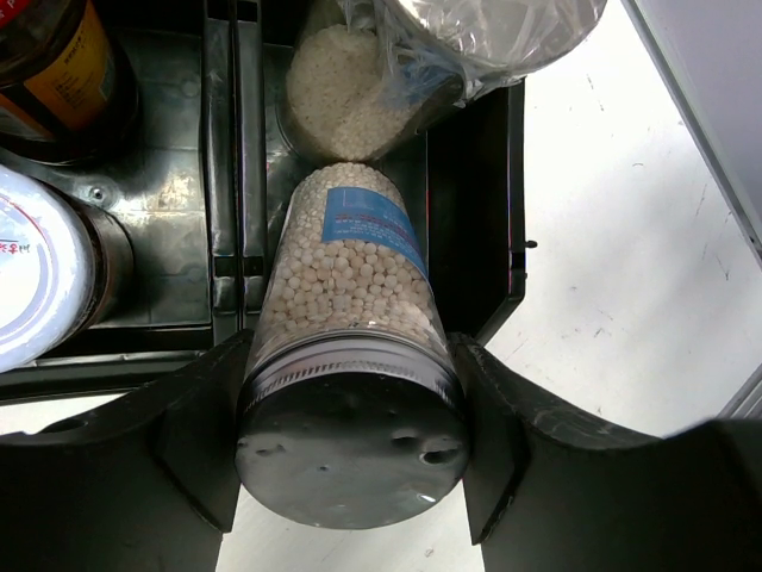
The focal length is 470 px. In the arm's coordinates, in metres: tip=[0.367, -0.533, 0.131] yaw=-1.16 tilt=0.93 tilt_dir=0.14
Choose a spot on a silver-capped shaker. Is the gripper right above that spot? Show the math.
Silver-capped shaker: pixel (351, 287)
Going straight down, the gripper lands at: (355, 343)
Offset right in the picture ≈ -0.009 m
Offset up in the picture ≈ 0.018 m
Picture right, in the arm's axes = (cos(yaw), sin(yaw)) = (cos(-1.16), sin(-1.16)) = (0.399, -0.917)
Picture up, in the arm's axes = (-sin(yaw), cos(yaw)) = (0.917, 0.399)
Move = offset right * picture right + offset up * picture up = -0.009 * (0.399, -0.917) + 0.018 * (0.917, 0.399) = (0.013, 0.015) m
Goal = tip + move = (0.367, -0.533) + (0.013, 0.015) = (0.380, -0.518) m
Distance to move = sqrt(0.013^2 + 0.015^2) = 0.01985 m
Lined up (within 0.02 m)? 0.01985 < 0.02, so yes
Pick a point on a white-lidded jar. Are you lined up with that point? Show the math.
White-lidded jar: pixel (36, 280)
Going straight down, the gripper lands at: (355, 343)
Offset right in the picture ≈ -0.092 m
Offset up in the picture ≈ 0.020 m
Picture right, in the arm's axes = (cos(yaw), sin(yaw)) = (cos(-1.16), sin(-1.16)) = (0.399, -0.917)
Picture up, in the arm's axes = (-sin(yaw), cos(yaw)) = (0.917, 0.399)
Move = offset right * picture right + offset up * picture up = -0.092 * (0.399, -0.917) + 0.020 * (0.917, 0.399) = (-0.018, 0.092) m
Goal = tip + move = (0.367, -0.533) + (-0.018, 0.092) = (0.349, -0.441) m
Distance to move = sqrt((-0.018)^2 + 0.092^2) = 0.094 m
Lined up (within 0.02 m)? 0.094 >= 0.02, so no
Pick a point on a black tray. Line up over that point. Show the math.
Black tray: pixel (168, 228)
Going straight down, the gripper lands at: (355, 343)
Offset right in the picture ≈ -0.063 m
Offset up in the picture ≈ 0.047 m
Picture right, in the arm's axes = (cos(yaw), sin(yaw)) = (cos(-1.16), sin(-1.16)) = (0.399, -0.917)
Picture up, in the arm's axes = (-sin(yaw), cos(yaw)) = (0.917, 0.399)
Move = offset right * picture right + offset up * picture up = -0.063 * (0.399, -0.917) + 0.047 * (0.917, 0.399) = (0.018, 0.077) m
Goal = tip + move = (0.367, -0.533) + (0.018, 0.077) = (0.385, -0.456) m
Distance to move = sqrt(0.018^2 + 0.077^2) = 0.079 m
Already lined up (within 0.02 m)? 0.079 >= 0.02, so no
